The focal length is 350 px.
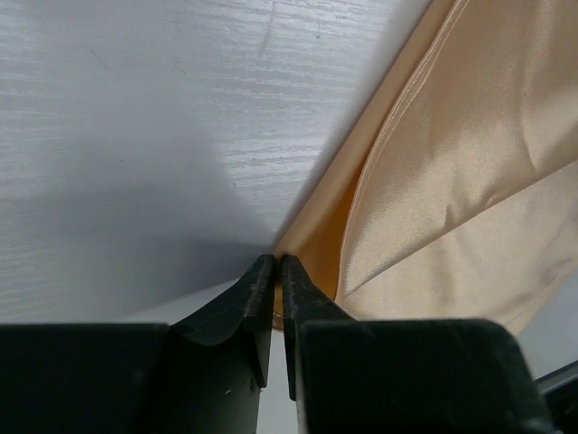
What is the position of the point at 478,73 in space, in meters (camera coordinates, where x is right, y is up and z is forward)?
(0.076, 0.061, 0.143)

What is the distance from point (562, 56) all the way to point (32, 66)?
20.3 centimetres

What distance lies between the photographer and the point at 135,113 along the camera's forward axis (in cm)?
10.6

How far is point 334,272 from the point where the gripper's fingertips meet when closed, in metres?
0.03

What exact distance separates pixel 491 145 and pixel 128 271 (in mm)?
166

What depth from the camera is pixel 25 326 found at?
0.04 m

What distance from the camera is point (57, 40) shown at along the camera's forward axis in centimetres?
9.0

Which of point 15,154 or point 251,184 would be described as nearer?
point 15,154

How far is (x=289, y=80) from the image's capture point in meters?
0.12

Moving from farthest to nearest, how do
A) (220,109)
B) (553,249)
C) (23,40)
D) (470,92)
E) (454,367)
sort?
1. (553,249)
2. (470,92)
3. (220,109)
4. (23,40)
5. (454,367)

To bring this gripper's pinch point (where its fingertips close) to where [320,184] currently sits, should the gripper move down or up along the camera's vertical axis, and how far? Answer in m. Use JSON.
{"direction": "up", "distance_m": 0.031}

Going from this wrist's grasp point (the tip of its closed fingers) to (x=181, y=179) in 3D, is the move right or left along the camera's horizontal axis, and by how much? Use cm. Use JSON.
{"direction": "left", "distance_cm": 3.2}

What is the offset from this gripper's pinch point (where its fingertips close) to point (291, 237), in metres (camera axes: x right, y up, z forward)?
(0.006, 0.010, -0.003)

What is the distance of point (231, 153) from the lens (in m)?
0.12

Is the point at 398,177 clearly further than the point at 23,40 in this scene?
Yes

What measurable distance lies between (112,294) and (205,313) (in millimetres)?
62

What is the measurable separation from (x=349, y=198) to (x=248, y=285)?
0.187 feet

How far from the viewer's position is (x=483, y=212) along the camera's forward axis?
188 mm

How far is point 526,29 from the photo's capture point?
0.468 feet

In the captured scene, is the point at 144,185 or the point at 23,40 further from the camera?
the point at 144,185

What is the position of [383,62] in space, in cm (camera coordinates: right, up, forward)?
(3.4, 5.9, 13.0)

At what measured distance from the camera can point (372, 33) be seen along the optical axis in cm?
12.4

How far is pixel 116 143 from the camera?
10.7cm

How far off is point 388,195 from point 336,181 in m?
0.03

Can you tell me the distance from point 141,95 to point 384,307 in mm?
151

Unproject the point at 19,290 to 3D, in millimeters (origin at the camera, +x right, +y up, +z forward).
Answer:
(-90, -23, 115)

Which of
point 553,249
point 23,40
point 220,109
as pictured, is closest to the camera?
point 23,40
